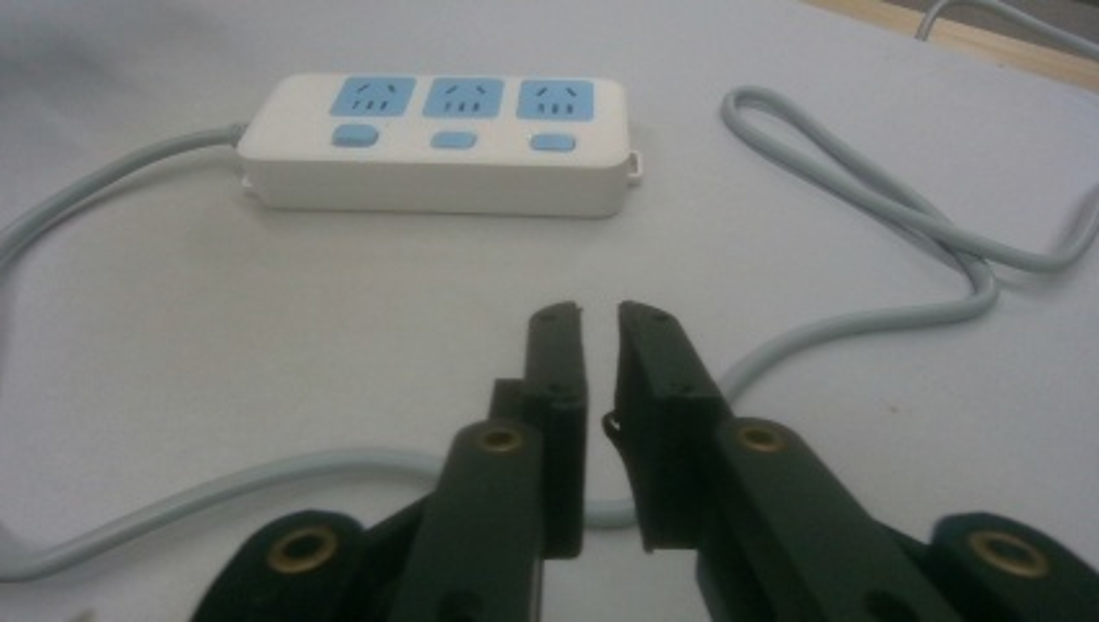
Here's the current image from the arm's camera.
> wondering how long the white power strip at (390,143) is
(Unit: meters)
~0.163 m.
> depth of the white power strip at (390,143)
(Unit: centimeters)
~23.5 cm.
